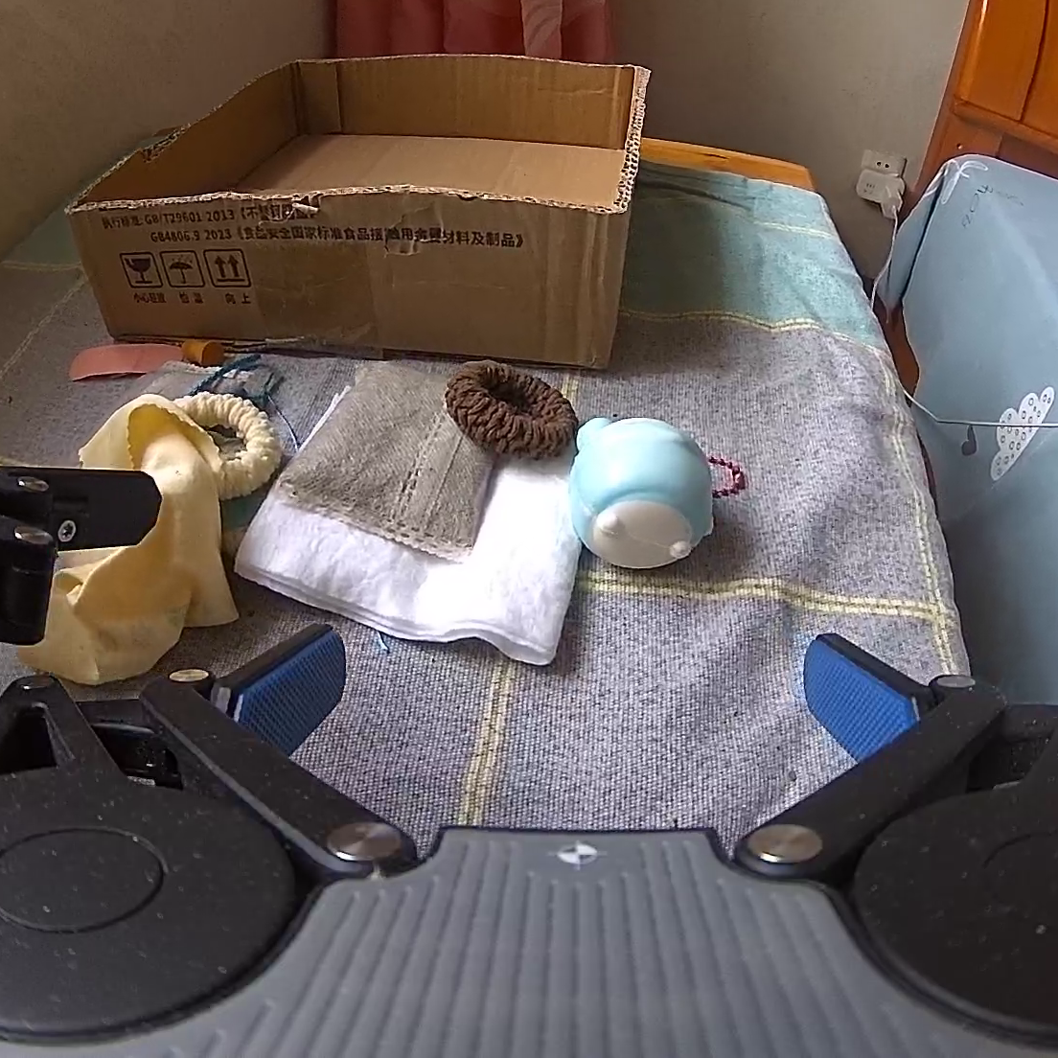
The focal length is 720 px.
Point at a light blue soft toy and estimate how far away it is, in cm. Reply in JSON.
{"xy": [640, 480], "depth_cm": 21.0}
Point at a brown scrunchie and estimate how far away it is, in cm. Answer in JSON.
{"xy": [502, 406], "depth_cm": 24.5}
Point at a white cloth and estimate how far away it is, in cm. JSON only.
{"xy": [507, 592], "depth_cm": 21.4}
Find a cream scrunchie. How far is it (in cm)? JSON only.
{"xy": [246, 471], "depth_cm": 21.6}
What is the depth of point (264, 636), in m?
0.207
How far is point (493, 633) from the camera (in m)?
0.201
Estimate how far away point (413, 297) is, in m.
0.277
